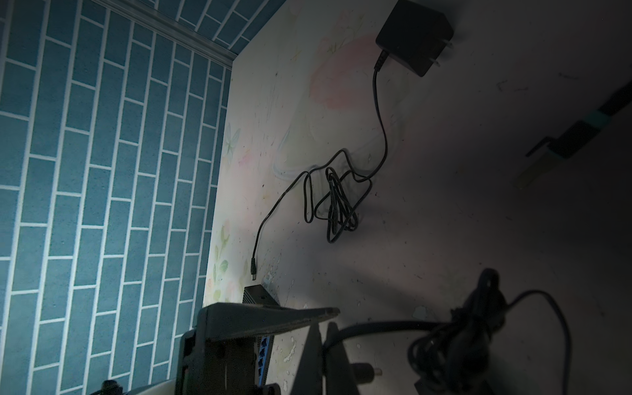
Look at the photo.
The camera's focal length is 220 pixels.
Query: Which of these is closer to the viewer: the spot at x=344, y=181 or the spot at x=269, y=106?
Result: the spot at x=344, y=181
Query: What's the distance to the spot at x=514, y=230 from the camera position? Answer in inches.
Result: 5.4 inches
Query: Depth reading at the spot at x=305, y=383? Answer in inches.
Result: 2.5 inches
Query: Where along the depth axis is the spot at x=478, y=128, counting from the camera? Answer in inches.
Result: 6.1 inches
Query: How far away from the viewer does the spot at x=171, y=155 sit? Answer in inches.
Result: 22.8 inches
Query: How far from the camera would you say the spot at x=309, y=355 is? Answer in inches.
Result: 2.9 inches
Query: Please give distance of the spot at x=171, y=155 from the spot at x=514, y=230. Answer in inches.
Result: 27.1 inches
